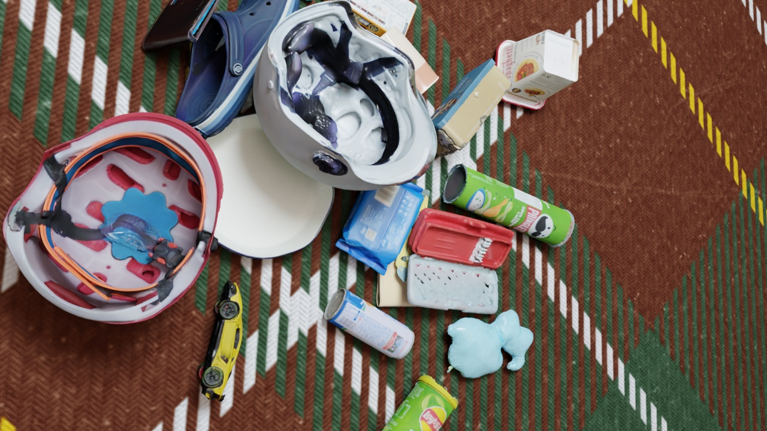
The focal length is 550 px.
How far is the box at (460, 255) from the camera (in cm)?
89.0
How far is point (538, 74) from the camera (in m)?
0.910
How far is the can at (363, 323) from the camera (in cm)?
82.5
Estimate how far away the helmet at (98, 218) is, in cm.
65.7
